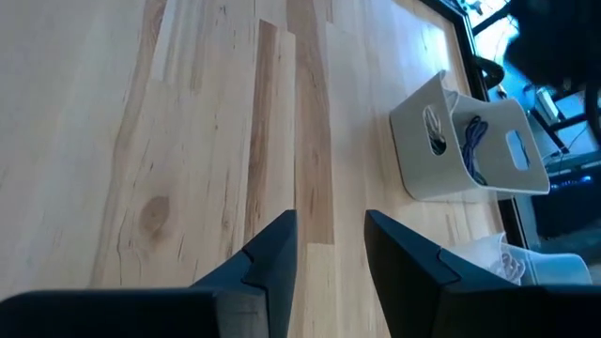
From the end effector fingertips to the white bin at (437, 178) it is 25 cm.
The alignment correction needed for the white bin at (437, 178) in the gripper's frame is 13 cm right and 7 cm down.
